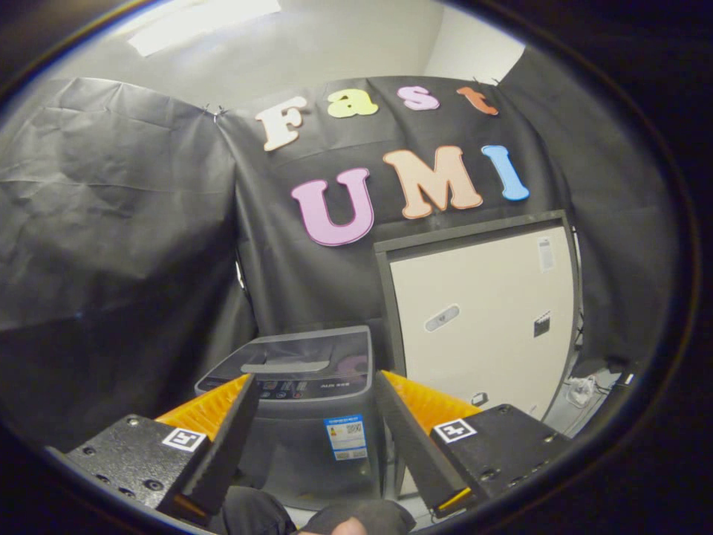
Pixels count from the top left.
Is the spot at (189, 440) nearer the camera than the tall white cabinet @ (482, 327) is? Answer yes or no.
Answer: yes
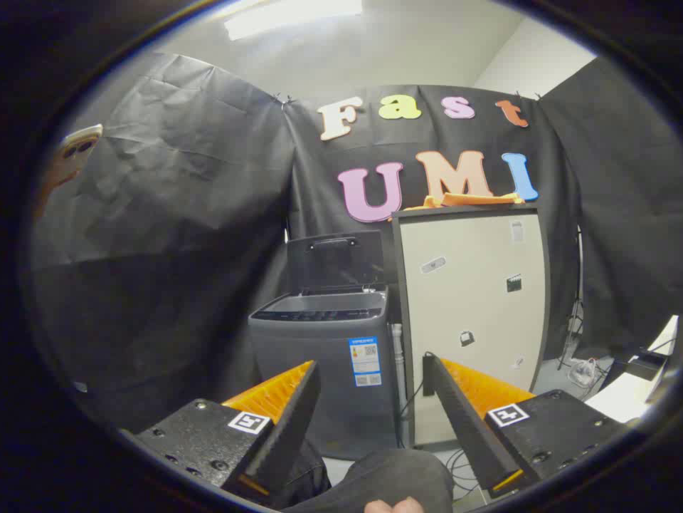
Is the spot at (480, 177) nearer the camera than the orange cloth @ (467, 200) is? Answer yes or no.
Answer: no
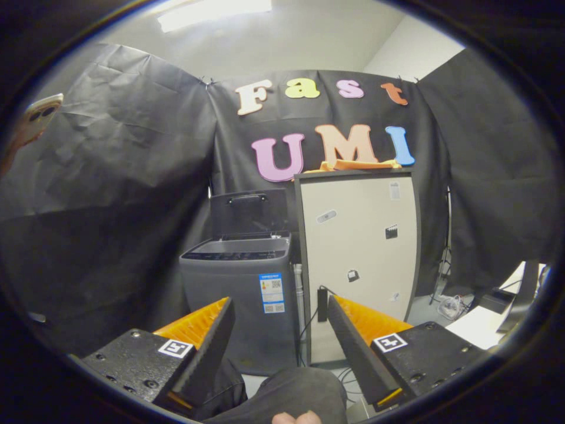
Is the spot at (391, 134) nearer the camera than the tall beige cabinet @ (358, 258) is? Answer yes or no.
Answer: no
